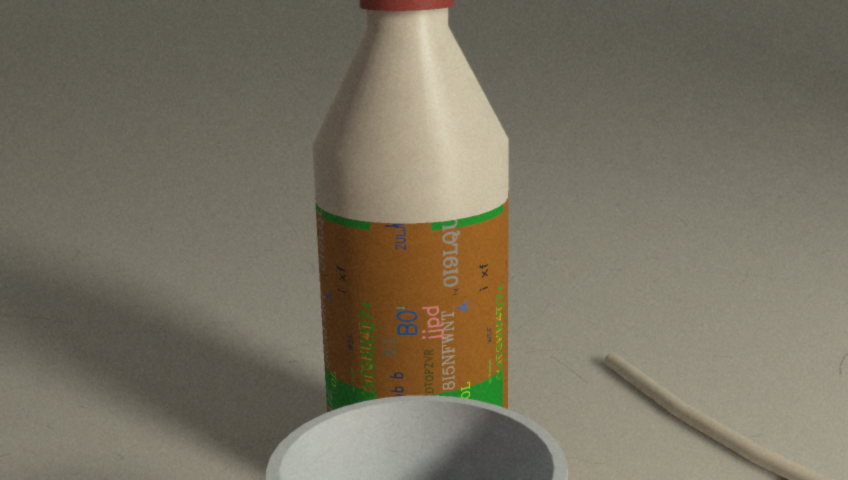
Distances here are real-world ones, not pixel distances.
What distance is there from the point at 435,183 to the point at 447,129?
0.02 metres

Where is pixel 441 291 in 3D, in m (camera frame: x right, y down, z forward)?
(0.005, 0.016, 0.326)

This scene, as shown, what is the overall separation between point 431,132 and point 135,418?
0.677 ft

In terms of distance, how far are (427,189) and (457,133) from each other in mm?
20

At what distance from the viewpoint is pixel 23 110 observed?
3.708 feet

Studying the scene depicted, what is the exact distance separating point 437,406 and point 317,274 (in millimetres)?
347

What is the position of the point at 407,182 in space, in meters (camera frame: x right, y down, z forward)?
(-0.005, -0.017, 0.314)

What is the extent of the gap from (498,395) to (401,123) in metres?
0.10

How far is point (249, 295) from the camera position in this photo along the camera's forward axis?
576 mm

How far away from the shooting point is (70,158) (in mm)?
905

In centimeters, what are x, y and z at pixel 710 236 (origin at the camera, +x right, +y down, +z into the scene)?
(18.2, -0.2, 65.8)

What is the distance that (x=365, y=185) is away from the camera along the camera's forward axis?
0.32 meters

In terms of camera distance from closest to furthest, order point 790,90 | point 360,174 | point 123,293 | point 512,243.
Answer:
point 360,174 → point 123,293 → point 512,243 → point 790,90

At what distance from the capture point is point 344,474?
0.869ft

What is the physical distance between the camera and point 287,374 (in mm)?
477

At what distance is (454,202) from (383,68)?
47 millimetres

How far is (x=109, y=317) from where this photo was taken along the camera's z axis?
54.9 centimetres

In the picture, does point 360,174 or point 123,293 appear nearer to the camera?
point 360,174

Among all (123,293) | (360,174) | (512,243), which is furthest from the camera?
(512,243)

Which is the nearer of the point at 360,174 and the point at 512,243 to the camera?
the point at 360,174

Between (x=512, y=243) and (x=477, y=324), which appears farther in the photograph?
(x=512, y=243)

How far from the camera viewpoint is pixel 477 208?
0.32 m

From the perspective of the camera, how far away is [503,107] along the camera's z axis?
1.09 metres
